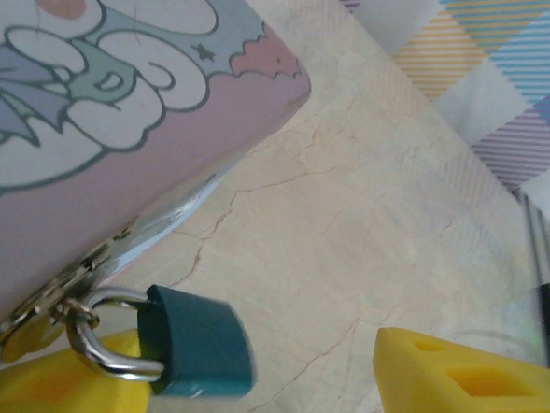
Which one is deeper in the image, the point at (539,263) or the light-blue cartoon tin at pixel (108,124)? The point at (539,263).
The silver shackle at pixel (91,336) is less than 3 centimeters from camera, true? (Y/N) N.
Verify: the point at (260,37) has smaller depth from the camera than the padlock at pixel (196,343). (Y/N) N.
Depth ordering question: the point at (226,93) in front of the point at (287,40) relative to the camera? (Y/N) Y.
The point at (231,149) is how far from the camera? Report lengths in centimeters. 7.1 centimeters.
